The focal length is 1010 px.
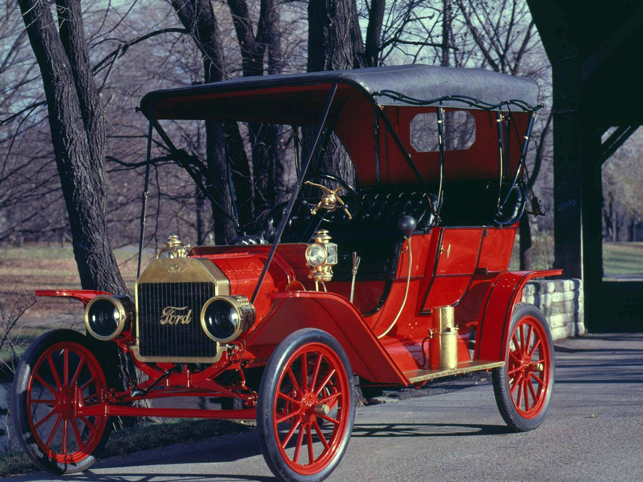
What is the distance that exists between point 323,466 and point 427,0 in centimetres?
1219

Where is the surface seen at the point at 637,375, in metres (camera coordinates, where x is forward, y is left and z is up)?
(11.20, -3.48, -1.48)

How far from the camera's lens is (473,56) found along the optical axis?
75.3ft

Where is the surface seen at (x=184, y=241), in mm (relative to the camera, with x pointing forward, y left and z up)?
(31564, 4295, -16)

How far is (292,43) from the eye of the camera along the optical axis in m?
15.4

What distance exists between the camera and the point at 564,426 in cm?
809

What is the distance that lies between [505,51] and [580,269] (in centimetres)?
793

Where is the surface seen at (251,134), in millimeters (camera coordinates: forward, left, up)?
(14097, 976, 1488)

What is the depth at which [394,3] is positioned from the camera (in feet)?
54.3

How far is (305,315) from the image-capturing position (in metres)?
6.35

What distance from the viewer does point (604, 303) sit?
20138 mm

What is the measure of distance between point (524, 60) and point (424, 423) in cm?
1833

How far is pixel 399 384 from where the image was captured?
22.2ft

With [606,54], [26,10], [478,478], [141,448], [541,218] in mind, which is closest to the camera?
[478,478]

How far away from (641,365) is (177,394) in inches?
289

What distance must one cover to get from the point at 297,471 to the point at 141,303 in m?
1.53

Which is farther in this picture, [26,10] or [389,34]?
[389,34]

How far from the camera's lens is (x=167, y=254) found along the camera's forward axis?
21.7 ft

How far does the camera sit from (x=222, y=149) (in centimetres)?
1278

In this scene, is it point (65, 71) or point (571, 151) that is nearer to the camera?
point (65, 71)

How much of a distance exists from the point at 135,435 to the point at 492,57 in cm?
1799

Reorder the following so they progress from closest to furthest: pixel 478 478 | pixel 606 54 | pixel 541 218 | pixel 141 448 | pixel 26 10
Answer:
pixel 478 478 < pixel 141 448 < pixel 26 10 < pixel 606 54 < pixel 541 218

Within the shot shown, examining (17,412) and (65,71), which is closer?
(17,412)
